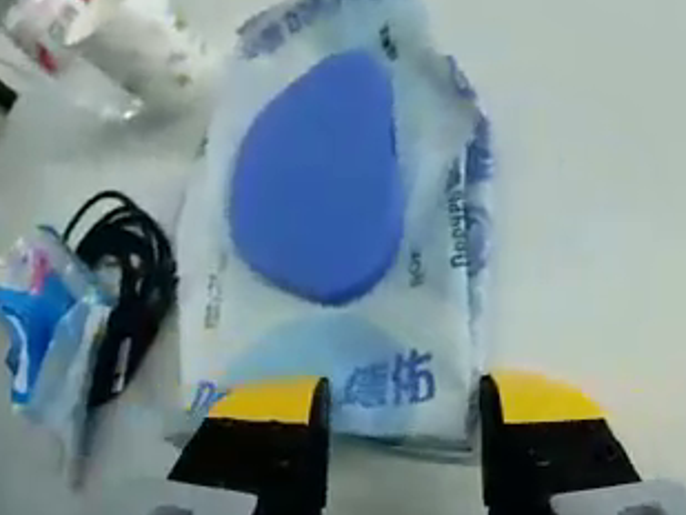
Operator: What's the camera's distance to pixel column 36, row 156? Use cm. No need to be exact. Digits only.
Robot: 39
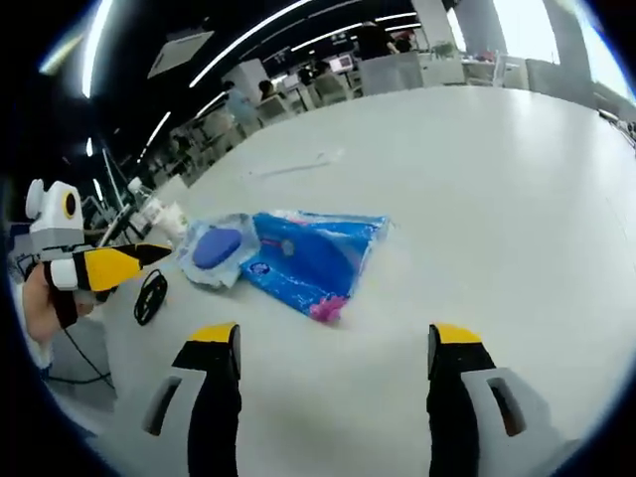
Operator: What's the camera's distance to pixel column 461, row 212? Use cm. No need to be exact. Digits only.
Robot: 18
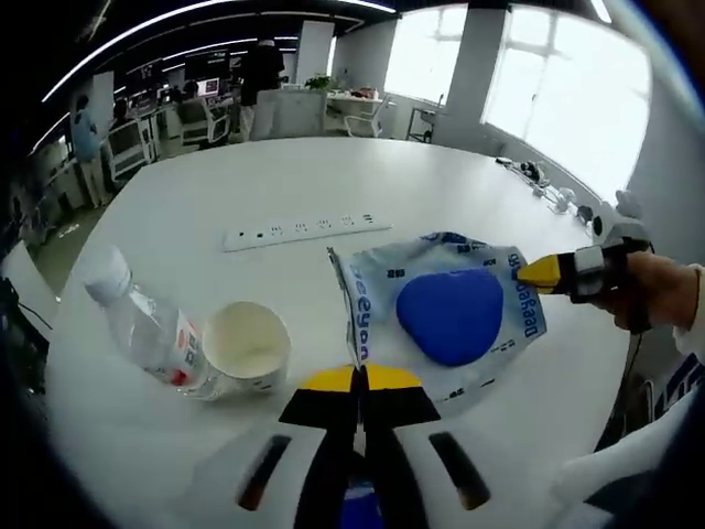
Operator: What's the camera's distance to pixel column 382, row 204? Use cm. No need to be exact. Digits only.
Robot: 48
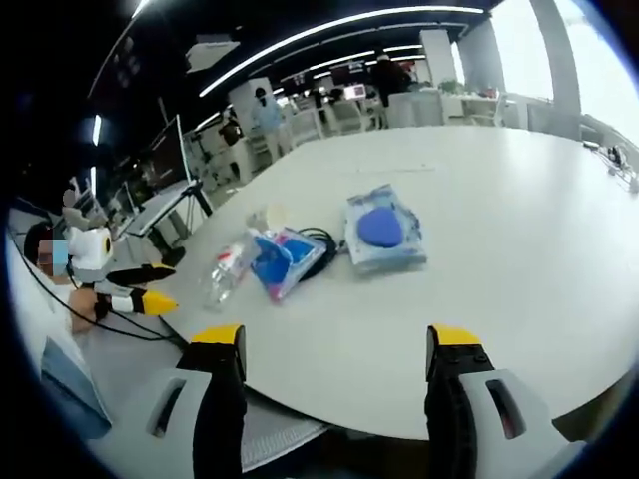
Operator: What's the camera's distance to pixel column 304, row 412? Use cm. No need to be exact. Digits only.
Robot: 16
